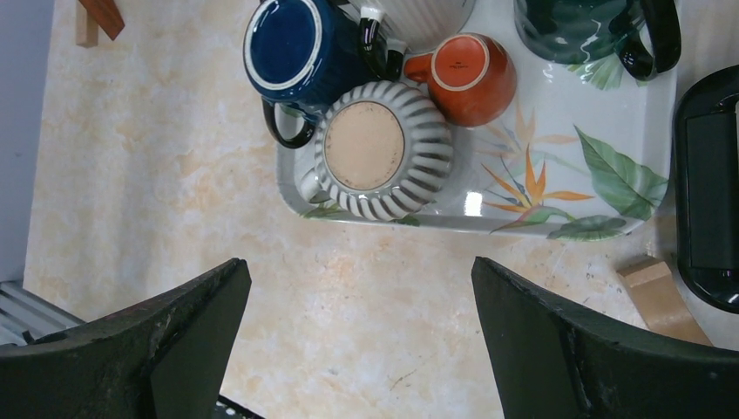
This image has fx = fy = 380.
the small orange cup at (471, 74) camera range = 24 centimeters
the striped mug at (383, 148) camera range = 24 centimeters
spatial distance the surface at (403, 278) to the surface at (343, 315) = 7 centimeters
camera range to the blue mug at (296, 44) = 26 centimeters
